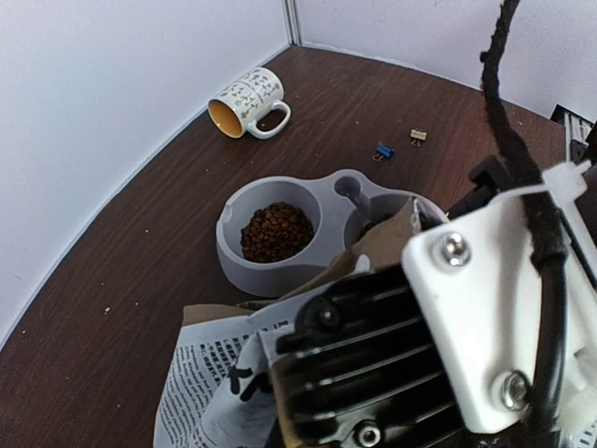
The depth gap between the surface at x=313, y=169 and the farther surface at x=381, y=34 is 164 mm.
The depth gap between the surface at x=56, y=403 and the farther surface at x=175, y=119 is 279 mm.
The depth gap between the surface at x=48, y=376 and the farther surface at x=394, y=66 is 299 mm.
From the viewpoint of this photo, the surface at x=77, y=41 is 348 mm away.
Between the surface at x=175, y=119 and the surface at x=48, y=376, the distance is 541 mm.
